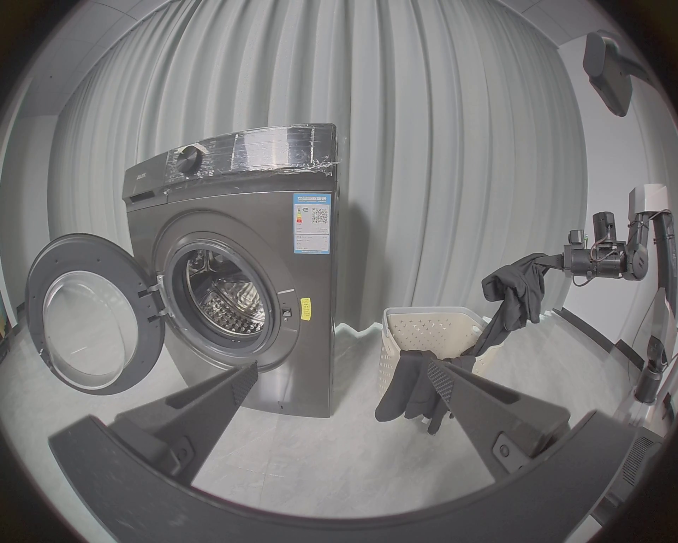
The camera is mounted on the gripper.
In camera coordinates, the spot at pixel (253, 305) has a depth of 66.6cm.
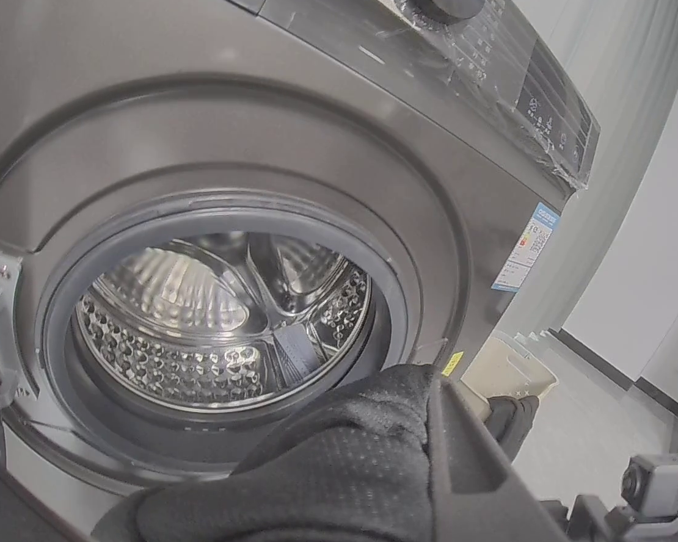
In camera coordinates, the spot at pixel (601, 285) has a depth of 180.8cm.
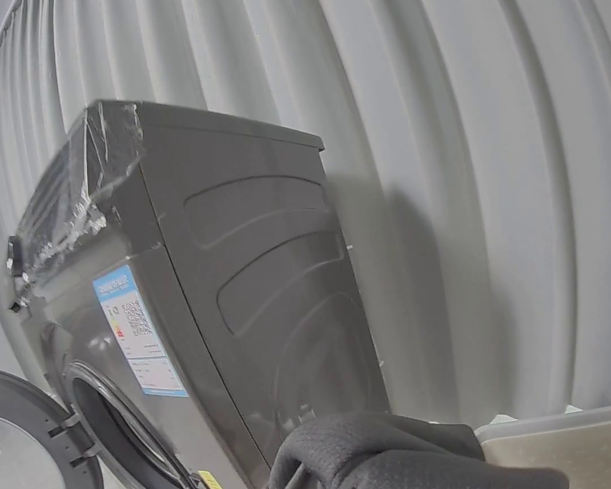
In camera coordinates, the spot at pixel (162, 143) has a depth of 24.0cm.
